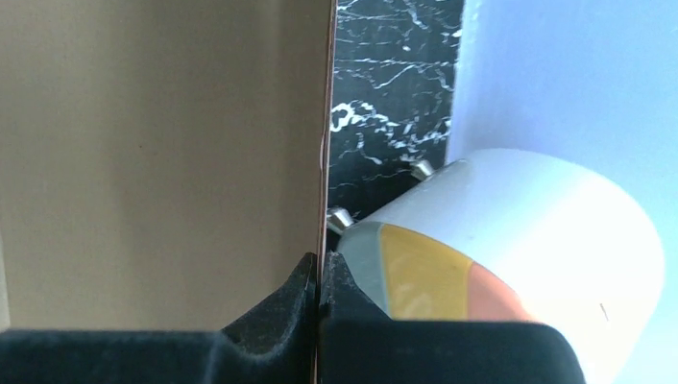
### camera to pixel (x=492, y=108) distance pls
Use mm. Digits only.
491

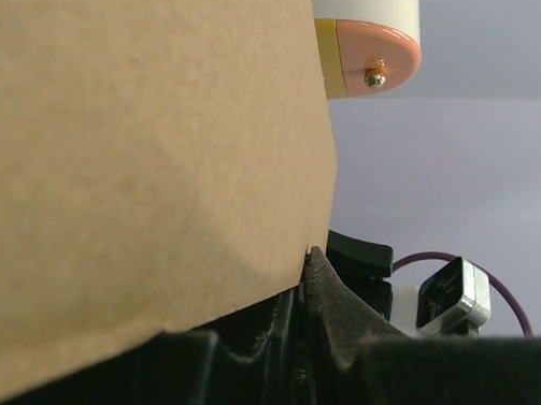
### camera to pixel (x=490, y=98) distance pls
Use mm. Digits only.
859

